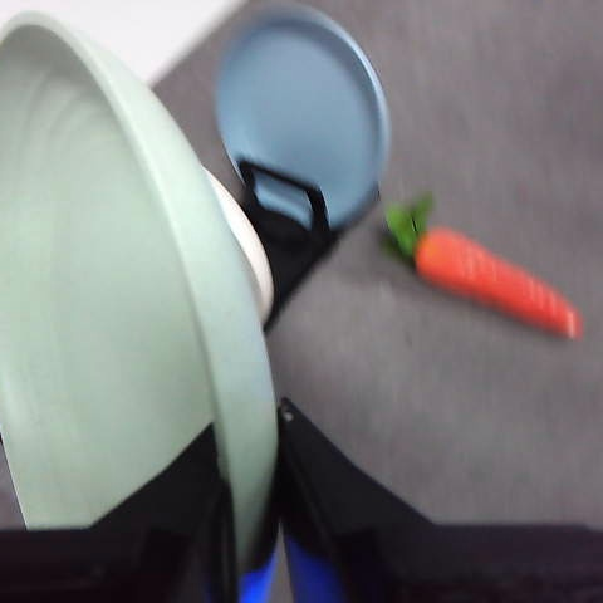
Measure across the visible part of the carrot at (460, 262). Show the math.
Physical size: about 16.8 cm
Edge pixels: (388, 207), (551, 331)
Size in pixels = sqrt((551 - 388)^2 + (331 - 207)^2) = 205 px
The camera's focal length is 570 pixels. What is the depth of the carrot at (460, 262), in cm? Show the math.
Depth = focal length * physical size / size in pixels = 570 * 16.8 / 205 = 46.7 cm
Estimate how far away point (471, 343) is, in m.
0.474
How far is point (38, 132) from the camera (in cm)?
19.2
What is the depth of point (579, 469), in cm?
40.1
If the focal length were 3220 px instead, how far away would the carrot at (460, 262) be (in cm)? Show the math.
Depth = focal length * physical size / size in pixels = 3220 * 16.8 / 205 = 263.9 cm
